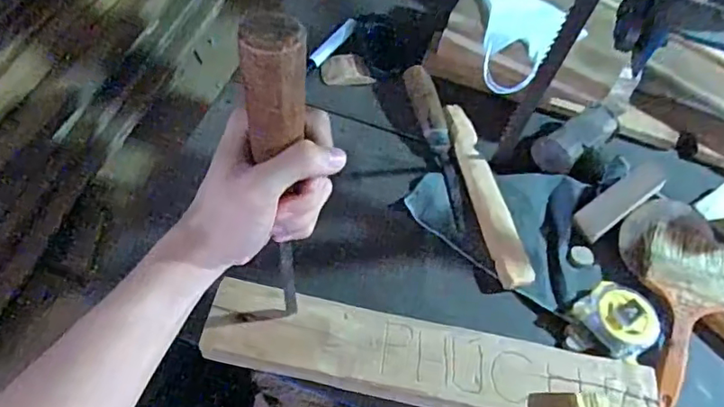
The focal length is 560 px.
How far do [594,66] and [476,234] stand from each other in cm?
23.9

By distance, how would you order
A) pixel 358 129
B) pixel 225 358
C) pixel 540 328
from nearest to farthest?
pixel 225 358 < pixel 540 328 < pixel 358 129

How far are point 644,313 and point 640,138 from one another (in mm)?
265

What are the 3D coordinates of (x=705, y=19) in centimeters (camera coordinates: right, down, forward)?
(28.3, -15.2, 48.3)

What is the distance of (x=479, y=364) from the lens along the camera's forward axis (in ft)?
1.641

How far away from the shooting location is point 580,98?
68.2 cm

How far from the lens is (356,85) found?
2.319ft

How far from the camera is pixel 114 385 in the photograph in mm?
306

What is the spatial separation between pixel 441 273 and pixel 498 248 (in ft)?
0.209

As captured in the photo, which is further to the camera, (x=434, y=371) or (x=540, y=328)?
(x=540, y=328)

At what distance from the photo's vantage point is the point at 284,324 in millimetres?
491

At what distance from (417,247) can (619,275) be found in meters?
0.210

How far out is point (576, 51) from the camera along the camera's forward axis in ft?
2.172

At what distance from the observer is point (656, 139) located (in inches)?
28.67

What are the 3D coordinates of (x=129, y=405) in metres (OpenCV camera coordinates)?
(-0.138, 0.119, 0.324)

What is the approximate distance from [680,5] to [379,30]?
37.2cm

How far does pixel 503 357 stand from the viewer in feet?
1.655

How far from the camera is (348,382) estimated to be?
0.479m

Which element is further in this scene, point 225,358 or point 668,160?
point 668,160

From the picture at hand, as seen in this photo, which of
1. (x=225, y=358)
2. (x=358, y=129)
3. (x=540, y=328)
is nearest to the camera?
(x=225, y=358)

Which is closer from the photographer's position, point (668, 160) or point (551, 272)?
point (551, 272)

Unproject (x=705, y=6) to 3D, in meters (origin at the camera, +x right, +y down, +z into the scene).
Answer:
(0.281, -0.161, 0.478)
